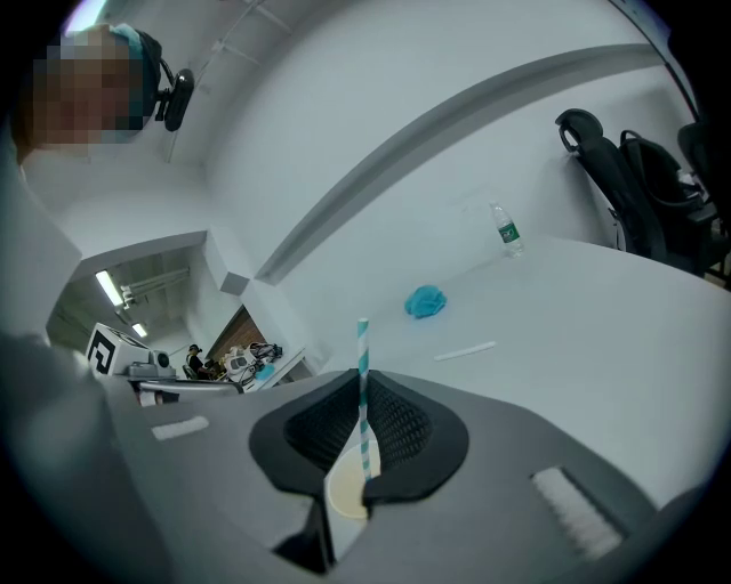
Input: Please report the distance between the lens and the teal-and-white striped straw at pixel [362, 392]. Measure in millimetres. Use a full sentence.
Output: The range from the camera to the teal-and-white striped straw at pixel [362, 392] is 100 millimetres.
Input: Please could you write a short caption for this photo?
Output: A black gripper holds a striped straw beside a white table in a bright workspace.
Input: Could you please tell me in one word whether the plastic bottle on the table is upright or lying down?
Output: Upright
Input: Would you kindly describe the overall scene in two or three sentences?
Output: A wide-angle view looks past a black gripper holding a striped straw towards a white table in a white-walled room. On the table are a crumpled blue item, a thin white stick-like object and a clear bottle with a green label. A black chair stands on the right, a person's blurred face is at the upper left, and another work area is visible in the background.
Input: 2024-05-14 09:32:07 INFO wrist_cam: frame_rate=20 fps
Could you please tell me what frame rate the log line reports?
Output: The log line reports a frame rate of 20 fps.
